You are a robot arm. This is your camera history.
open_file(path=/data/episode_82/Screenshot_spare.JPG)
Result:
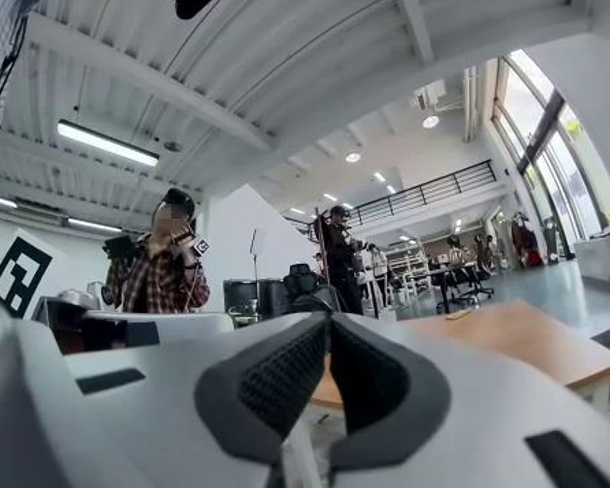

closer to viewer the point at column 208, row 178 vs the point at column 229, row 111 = point at column 229, row 111
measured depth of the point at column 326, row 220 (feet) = 5.5
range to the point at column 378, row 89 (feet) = 5.0
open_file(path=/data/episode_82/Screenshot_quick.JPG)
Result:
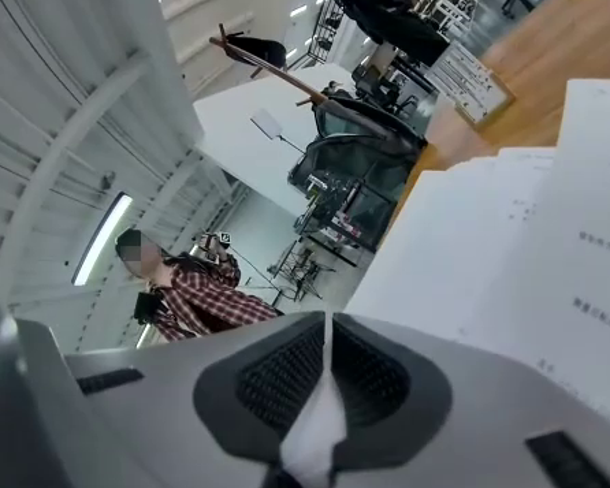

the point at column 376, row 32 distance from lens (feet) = 2.9
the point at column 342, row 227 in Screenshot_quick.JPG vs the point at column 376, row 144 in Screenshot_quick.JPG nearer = point at column 376, row 144 in Screenshot_quick.JPG
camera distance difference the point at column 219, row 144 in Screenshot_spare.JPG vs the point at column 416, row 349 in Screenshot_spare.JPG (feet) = 7.6
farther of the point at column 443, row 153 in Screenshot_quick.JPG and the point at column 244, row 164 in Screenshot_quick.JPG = point at column 244, row 164 in Screenshot_quick.JPG
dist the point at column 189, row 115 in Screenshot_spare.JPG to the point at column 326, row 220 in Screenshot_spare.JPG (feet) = 6.1
